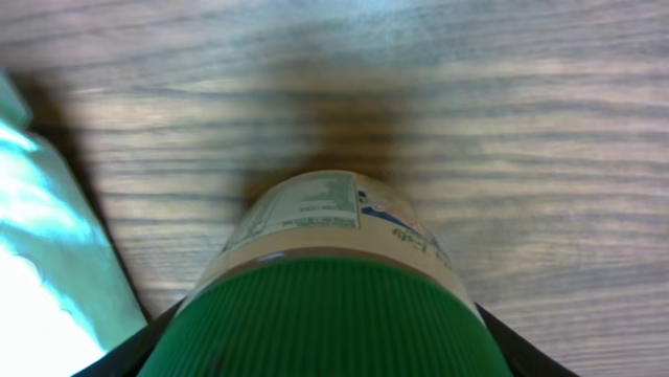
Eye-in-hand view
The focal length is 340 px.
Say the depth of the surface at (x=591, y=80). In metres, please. Around 0.103m.
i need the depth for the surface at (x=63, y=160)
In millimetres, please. 107mm.
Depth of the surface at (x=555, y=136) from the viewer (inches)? Approximately 4.3in.
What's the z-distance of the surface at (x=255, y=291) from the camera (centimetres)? The camera is 6.1cm from the surface at (x=255, y=291).
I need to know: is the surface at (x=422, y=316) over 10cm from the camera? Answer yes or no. no
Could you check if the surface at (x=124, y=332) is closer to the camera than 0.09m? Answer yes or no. no
